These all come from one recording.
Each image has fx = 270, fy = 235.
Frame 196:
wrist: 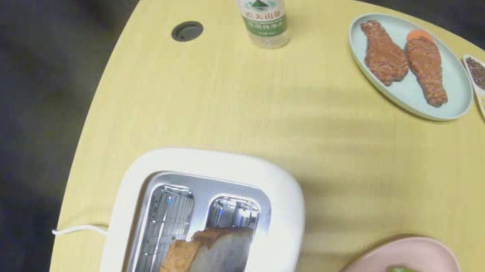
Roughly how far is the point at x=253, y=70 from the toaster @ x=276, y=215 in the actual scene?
~291 millimeters

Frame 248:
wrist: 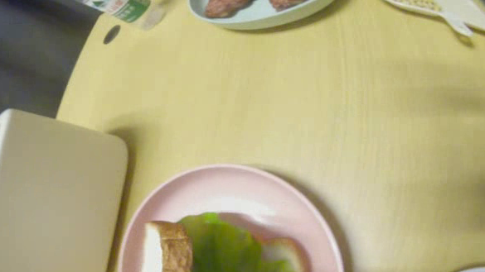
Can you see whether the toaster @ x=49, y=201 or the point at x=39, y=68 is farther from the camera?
the point at x=39, y=68

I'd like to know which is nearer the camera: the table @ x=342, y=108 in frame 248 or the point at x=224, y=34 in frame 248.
the table @ x=342, y=108 in frame 248

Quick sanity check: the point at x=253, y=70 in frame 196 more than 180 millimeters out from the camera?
yes

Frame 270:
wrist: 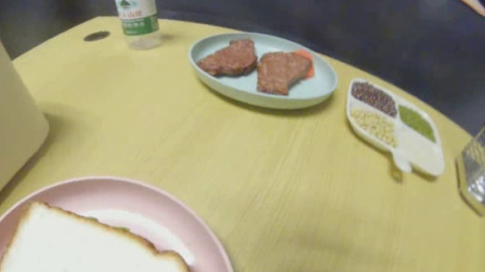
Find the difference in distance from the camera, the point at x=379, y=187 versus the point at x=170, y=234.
~92 millimeters

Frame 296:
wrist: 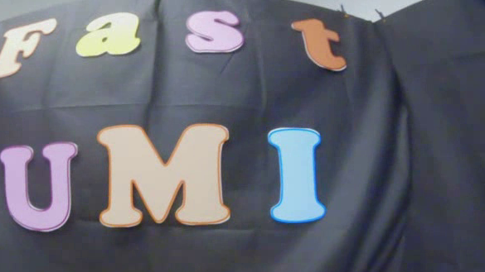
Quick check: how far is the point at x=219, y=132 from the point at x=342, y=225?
~484 millimeters

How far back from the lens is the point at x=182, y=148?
~747 millimeters

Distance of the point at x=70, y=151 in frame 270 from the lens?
~250 millimeters

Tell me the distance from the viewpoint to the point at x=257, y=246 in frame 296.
~705 millimeters

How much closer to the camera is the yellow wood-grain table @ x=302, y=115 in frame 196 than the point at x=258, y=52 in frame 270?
94 millimeters

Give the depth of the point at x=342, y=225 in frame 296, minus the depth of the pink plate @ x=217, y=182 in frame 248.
525 millimeters

